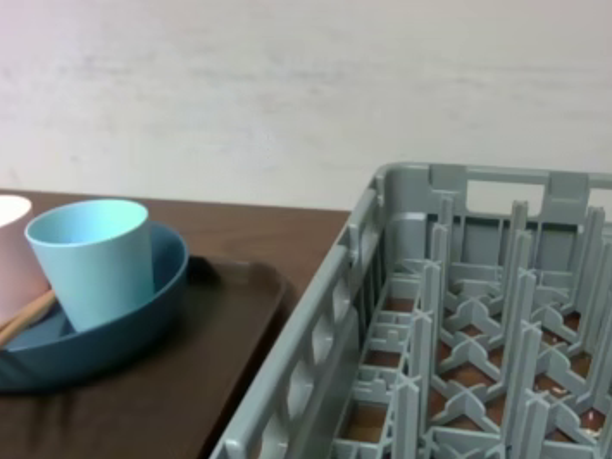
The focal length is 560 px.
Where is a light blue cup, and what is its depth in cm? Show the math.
Pixel: (97, 299)
Edge pixels: (50, 281), (149, 231)
Span in the image = √((149 − 50)² + (281 − 231)²) = 111 px
Real span ≈ 7.0 cm
Distance from the camera = focal length × real span / span in the image = 560 × 7.0 / 111 = 35.3 cm
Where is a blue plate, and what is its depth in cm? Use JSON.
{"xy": [54, 356], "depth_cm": 33.4}
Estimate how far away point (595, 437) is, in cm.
32.1
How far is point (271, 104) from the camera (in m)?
0.58
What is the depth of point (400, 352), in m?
0.40
